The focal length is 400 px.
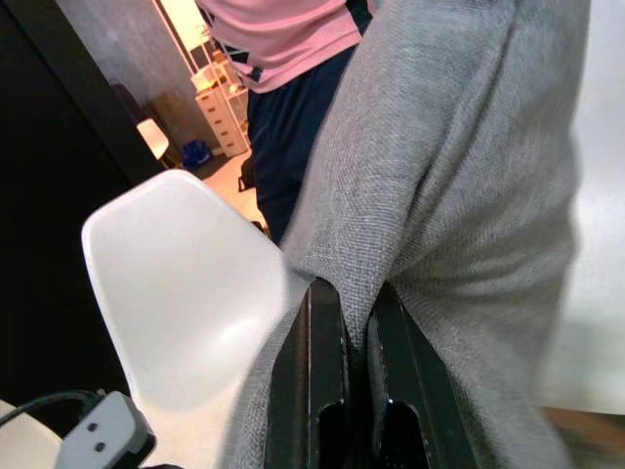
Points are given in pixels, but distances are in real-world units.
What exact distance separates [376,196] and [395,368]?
38 mm

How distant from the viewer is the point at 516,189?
0.108m

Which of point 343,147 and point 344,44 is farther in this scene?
point 344,44

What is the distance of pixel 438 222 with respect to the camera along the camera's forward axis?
99mm

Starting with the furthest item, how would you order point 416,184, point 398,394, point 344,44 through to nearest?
1. point 344,44
2. point 416,184
3. point 398,394

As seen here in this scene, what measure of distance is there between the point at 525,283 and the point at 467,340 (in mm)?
36

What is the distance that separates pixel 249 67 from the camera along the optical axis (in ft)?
2.332

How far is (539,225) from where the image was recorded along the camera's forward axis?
120mm

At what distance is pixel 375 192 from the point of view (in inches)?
3.55

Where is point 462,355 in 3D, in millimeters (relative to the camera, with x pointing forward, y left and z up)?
(99, -37, -31)

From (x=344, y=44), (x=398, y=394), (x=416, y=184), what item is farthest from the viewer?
(x=344, y=44)

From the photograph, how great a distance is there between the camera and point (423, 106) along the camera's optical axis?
9.6 cm

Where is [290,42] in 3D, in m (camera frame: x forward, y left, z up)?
(0.661, 0.038, 0.314)

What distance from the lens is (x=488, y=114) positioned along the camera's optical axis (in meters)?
0.100

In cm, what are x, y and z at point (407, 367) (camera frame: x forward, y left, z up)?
(6.9, -1.7, -2.4)

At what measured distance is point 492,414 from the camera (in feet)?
0.290

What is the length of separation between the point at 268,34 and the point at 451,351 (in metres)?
0.668

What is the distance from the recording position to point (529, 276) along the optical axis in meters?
0.127

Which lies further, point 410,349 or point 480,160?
point 480,160

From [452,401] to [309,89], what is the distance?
2.213ft

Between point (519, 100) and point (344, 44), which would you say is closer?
point (519, 100)

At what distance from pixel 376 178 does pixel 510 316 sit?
7.4cm
